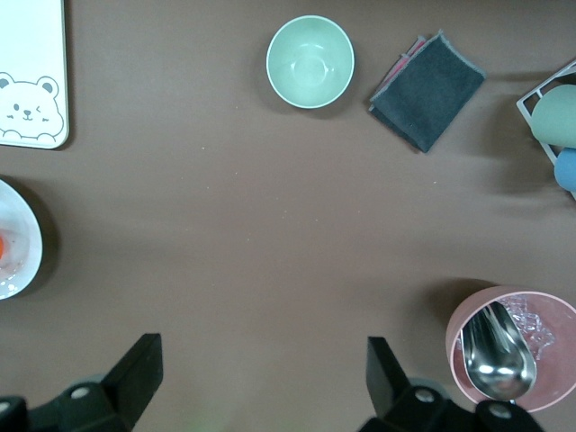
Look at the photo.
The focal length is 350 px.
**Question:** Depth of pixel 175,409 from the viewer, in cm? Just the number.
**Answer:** 65.3

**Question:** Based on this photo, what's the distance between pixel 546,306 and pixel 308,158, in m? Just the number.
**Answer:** 0.436

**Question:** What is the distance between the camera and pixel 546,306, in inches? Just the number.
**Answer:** 21.1

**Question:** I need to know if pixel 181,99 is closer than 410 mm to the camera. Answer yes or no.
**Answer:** no

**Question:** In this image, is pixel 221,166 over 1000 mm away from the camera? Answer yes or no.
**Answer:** no

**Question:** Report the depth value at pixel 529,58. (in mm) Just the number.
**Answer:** 514

